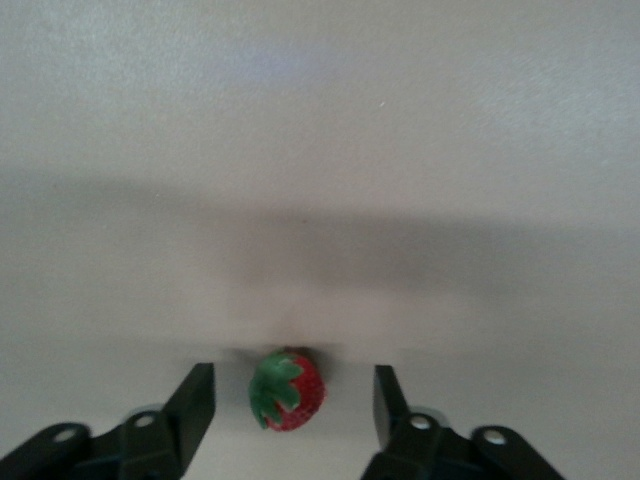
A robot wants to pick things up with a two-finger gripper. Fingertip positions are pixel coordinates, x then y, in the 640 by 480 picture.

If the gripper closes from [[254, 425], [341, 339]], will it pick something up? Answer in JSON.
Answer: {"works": true}

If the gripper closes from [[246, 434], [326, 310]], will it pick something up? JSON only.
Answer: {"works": true}

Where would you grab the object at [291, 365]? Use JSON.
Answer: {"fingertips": [[224, 374], [346, 378]]}

